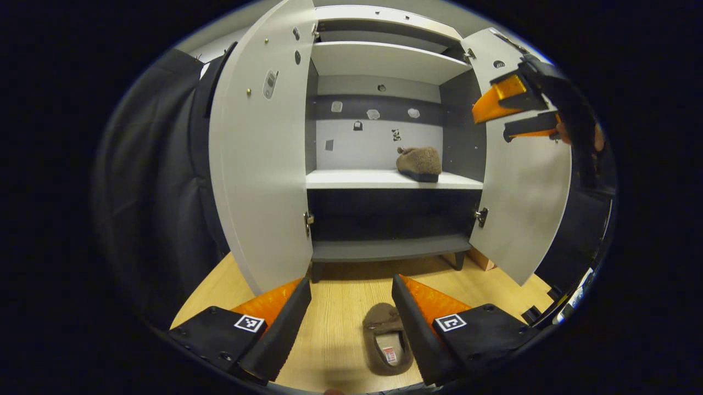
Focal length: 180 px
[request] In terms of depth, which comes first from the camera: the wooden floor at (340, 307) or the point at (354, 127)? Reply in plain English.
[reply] In the depth comparison of the wooden floor at (340, 307) and the point at (354, 127), the closer one is the wooden floor at (340, 307).
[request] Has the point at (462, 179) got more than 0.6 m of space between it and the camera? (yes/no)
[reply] No.
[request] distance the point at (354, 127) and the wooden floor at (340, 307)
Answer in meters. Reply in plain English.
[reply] Straight-line distance, the point at (354, 127) to the wooden floor at (340, 307): 0.658 m.
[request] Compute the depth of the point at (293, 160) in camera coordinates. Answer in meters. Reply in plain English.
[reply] Relative to the camera, the point at (293, 160) sits at a depth of 0.283 m.
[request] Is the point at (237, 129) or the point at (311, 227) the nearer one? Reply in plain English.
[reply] Of the point at (237, 129) and the point at (311, 227), the lower depth value goes to the point at (237, 129).
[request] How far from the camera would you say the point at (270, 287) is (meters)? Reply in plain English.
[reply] The camera is separated from the point at (270, 287) by 0.174 m.
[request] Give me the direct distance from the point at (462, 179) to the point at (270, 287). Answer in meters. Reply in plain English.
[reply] A string stretched from the point at (462, 179) to the point at (270, 287) would measure 0.538 m.
